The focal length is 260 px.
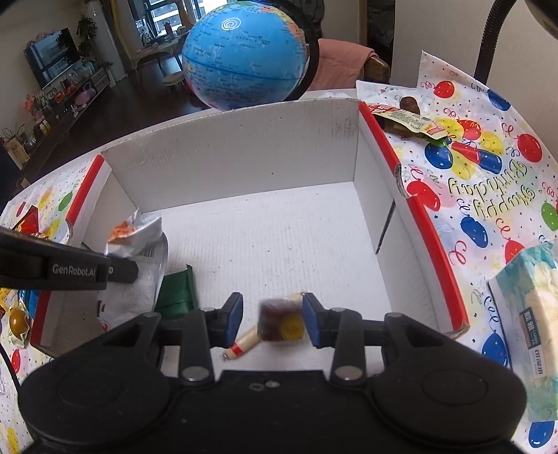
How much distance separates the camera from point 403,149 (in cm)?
31.1

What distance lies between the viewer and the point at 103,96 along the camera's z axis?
291.5 cm

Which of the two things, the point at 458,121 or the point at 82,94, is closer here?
the point at 458,121

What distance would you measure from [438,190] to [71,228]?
1.281 ft

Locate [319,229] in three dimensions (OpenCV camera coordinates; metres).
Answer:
(0.046, -0.009, 0.264)

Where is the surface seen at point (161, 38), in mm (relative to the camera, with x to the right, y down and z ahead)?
(-1513, -2670, 2479)

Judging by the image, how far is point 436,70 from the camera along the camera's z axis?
31.5cm

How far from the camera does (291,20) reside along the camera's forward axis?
19.2cm

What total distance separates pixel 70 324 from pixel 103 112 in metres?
3.443

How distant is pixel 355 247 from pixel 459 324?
15.3 cm

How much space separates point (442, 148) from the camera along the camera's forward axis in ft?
0.956

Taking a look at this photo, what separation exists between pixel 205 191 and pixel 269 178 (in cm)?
7.6

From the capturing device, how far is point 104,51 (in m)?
2.736

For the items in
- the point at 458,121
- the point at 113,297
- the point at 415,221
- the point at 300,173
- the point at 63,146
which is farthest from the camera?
the point at 63,146

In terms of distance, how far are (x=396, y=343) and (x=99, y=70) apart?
181.92 inches

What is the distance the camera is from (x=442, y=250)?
12.1 cm

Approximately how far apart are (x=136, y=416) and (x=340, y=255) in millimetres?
228

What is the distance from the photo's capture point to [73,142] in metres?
2.176

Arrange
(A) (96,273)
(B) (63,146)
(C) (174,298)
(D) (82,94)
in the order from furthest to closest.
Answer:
(D) (82,94)
(B) (63,146)
(C) (174,298)
(A) (96,273)

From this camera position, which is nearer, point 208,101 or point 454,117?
point 208,101

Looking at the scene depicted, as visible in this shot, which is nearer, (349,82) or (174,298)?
(174,298)

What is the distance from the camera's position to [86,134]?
7.214 ft

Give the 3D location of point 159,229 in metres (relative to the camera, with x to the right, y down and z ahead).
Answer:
(-0.092, -0.007, 0.196)
